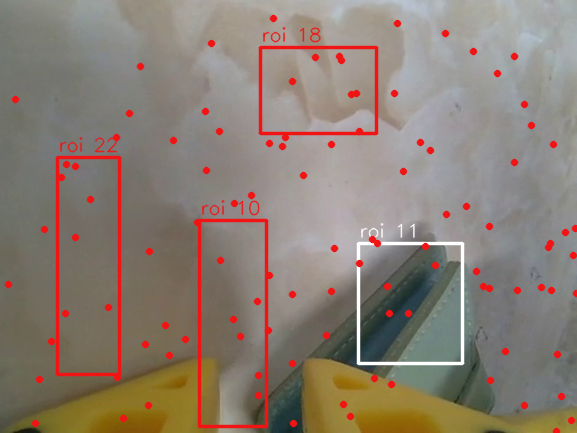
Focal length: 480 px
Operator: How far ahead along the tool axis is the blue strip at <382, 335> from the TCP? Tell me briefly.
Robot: Looks like 28 millimetres.
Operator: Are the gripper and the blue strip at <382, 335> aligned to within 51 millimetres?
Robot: Yes
